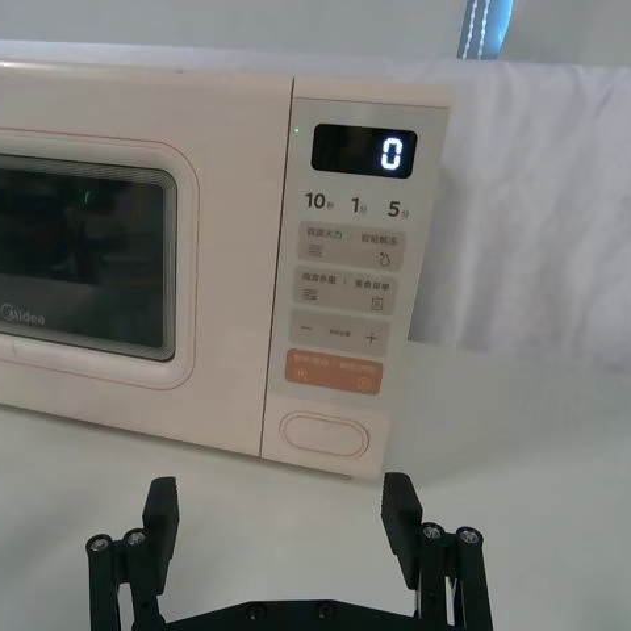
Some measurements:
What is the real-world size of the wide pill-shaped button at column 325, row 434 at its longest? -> about 5.8 cm
